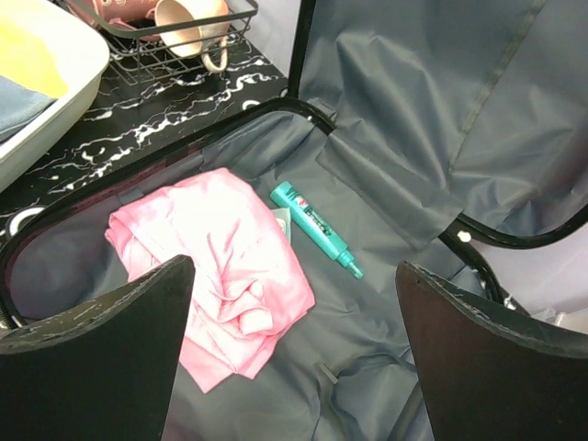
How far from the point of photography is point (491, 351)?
7.7cm

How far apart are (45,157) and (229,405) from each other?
37.3 cm

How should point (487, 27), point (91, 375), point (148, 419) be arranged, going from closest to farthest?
point (91, 375) → point (148, 419) → point (487, 27)

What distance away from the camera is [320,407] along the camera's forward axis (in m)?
0.388

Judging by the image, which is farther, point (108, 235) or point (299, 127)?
point (299, 127)

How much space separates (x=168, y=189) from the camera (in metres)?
0.401

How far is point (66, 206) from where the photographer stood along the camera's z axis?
1.023 feet

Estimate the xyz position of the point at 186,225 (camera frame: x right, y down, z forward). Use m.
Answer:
(-0.118, 0.001, 0.382)

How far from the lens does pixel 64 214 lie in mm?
314

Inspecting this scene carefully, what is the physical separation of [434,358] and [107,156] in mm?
490

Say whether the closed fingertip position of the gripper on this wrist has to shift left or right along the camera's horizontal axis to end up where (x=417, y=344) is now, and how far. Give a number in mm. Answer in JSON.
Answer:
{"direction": "right", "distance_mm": 43}

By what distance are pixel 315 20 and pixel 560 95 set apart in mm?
323

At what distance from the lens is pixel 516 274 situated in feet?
1.974

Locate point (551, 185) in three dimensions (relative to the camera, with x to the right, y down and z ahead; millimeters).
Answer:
(323, -50, 452)

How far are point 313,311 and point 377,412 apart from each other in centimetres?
13.3

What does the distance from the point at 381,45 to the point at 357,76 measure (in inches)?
2.02

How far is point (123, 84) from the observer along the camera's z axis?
1.789 ft

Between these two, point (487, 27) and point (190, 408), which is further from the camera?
point (487, 27)

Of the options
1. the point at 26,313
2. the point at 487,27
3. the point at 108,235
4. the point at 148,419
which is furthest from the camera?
the point at 487,27

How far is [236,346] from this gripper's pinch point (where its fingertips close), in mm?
247

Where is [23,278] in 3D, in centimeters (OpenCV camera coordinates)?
(-22.2, 4.4, 28.7)

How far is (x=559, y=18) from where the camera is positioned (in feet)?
1.294

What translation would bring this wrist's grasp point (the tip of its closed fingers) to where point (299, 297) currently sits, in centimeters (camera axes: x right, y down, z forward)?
(0.5, 6.8, 28.5)

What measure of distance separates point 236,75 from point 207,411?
0.540 metres

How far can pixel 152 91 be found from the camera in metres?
0.559

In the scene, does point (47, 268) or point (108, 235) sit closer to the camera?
point (47, 268)

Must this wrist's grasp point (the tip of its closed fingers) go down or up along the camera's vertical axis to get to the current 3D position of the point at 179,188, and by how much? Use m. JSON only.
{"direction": "up", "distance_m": 0.059}
